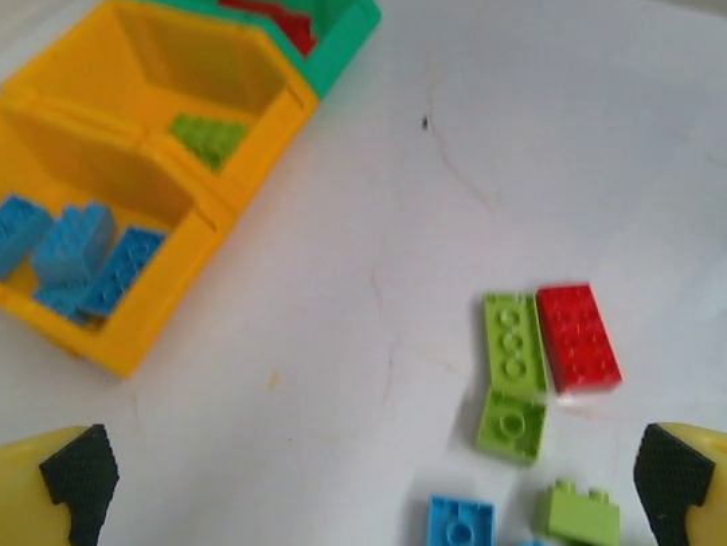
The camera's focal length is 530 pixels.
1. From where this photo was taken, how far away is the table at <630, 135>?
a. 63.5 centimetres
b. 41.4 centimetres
b. 41.4 centimetres
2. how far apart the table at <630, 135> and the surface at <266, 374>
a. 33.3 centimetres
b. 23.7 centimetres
a. 33.3 centimetres
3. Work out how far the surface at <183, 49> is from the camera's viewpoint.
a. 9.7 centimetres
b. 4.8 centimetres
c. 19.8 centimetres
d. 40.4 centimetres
d. 40.4 centimetres
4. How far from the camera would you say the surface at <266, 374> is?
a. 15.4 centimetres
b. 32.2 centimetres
b. 32.2 centimetres
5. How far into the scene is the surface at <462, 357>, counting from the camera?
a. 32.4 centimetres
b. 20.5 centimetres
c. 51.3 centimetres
a. 32.4 centimetres
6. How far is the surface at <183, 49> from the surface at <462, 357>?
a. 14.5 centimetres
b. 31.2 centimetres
b. 31.2 centimetres
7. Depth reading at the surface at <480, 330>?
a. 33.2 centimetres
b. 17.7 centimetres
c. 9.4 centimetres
a. 33.2 centimetres
